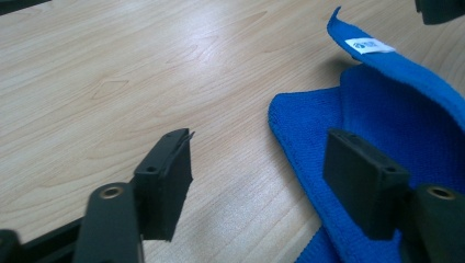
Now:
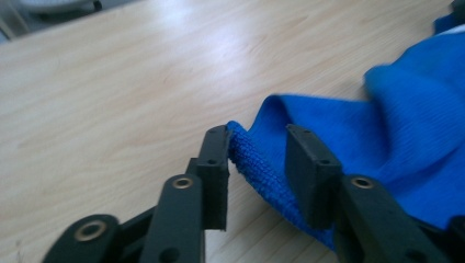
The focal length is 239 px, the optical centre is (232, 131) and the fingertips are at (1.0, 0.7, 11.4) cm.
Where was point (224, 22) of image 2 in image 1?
[174, 19]
